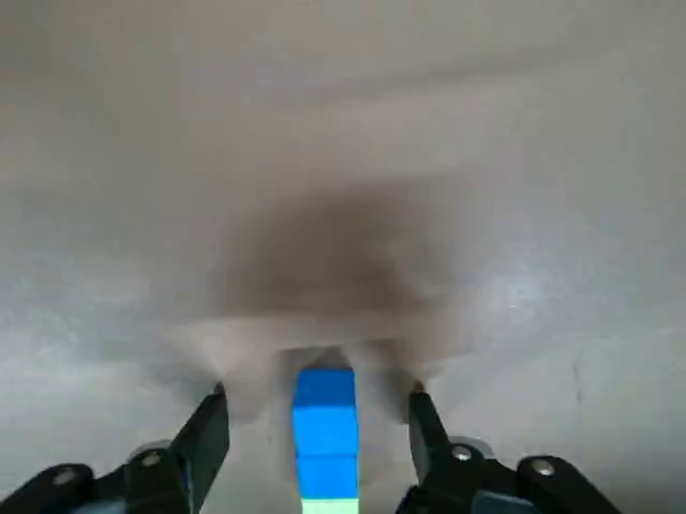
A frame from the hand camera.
1. fingers to the blue cube located at (324, 411) how far
3.4 cm
